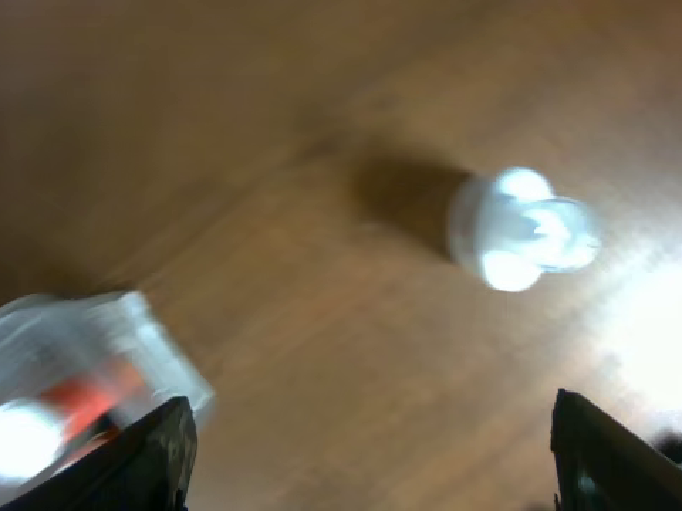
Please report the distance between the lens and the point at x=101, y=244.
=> Roughly 33.4 cm from the viewpoint.
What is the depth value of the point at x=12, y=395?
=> Close to 35.2 cm.
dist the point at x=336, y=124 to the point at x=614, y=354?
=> It's about 25.3 cm.
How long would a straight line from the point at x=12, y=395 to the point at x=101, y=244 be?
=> About 13.7 cm apart.
